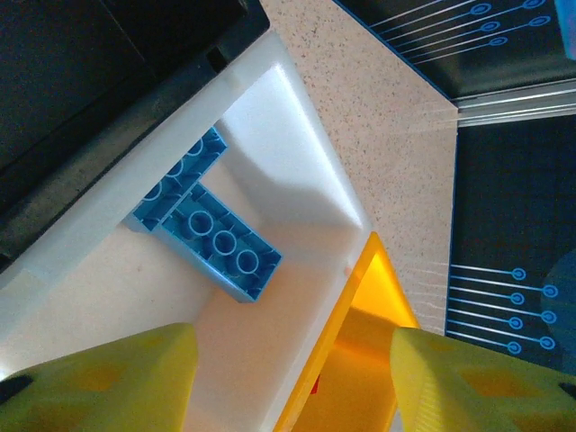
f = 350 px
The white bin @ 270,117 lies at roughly 16.3 cm from the camera.
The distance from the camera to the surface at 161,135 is 10.7 cm.
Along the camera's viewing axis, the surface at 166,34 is 15.4 cm out.
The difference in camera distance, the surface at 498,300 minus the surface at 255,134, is 35.7 cm.
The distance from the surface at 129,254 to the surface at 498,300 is 55.3 cm.
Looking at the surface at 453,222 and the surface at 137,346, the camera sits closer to the surface at 137,346.
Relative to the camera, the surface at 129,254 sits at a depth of 17.5 cm.
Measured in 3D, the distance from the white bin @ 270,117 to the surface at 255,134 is 1.9 cm.
